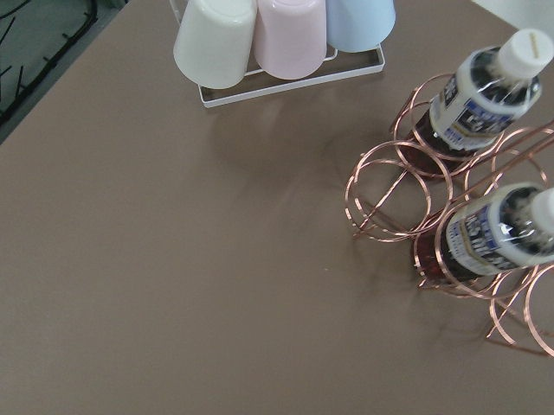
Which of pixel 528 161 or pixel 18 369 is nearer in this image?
pixel 18 369

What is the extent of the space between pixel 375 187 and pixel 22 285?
424mm

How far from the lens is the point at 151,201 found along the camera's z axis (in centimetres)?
47.6

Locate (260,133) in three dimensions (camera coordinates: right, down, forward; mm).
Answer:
(-20, -93, 488)

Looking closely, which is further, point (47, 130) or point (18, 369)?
point (47, 130)

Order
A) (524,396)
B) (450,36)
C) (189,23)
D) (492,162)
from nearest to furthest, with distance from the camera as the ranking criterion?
(189,23) → (524,396) → (492,162) → (450,36)

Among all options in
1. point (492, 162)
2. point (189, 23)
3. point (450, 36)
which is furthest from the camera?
point (450, 36)

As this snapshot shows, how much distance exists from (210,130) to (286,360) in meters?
0.281

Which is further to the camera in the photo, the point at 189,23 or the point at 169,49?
the point at 169,49

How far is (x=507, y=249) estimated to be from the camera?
28.7 cm

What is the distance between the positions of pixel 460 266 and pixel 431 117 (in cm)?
14.2

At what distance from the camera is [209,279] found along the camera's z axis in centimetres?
45.7

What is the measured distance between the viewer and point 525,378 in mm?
429

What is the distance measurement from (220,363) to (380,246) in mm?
220

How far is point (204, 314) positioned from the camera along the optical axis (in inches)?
17.74

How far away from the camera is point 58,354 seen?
446mm

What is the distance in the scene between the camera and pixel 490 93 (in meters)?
0.308

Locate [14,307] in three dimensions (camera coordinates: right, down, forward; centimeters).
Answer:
(-30.0, 11.1, 45.7)

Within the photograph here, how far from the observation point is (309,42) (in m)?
0.377

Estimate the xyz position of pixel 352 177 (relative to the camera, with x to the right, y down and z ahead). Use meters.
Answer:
(0.087, -0.037, 0.467)

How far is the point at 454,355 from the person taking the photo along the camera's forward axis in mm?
435

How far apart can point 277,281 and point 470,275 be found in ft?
0.653

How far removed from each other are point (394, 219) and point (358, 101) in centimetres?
15.0
